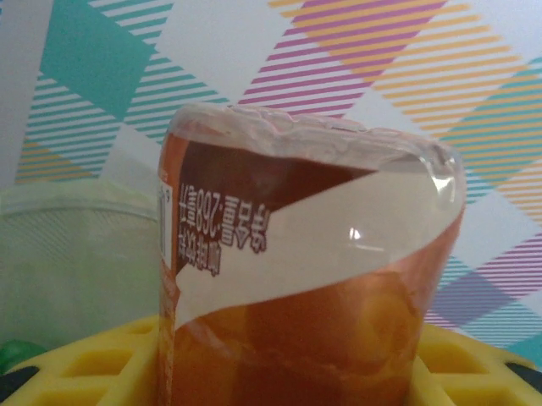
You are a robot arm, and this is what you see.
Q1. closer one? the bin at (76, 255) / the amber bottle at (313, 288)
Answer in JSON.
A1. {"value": "amber bottle"}

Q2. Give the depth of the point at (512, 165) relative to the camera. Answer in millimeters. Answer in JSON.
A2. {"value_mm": 322}

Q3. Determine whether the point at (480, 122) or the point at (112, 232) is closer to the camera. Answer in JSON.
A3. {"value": "point at (112, 232)"}

